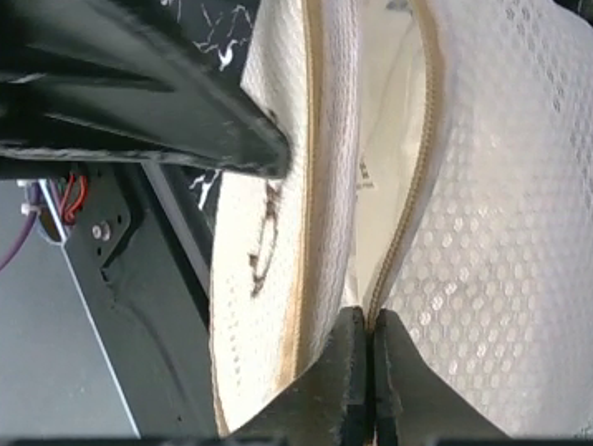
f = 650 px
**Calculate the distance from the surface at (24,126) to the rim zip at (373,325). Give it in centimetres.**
roughly 10.6 centimetres

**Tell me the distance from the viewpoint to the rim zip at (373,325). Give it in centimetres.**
roughly 12.8 centimetres

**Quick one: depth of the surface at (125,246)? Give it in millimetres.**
roughly 475 millimetres

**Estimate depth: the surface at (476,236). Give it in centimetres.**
roughly 14.6 centimetres

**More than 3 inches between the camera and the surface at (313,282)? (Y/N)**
Y

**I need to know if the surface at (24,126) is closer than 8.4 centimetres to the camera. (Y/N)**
N

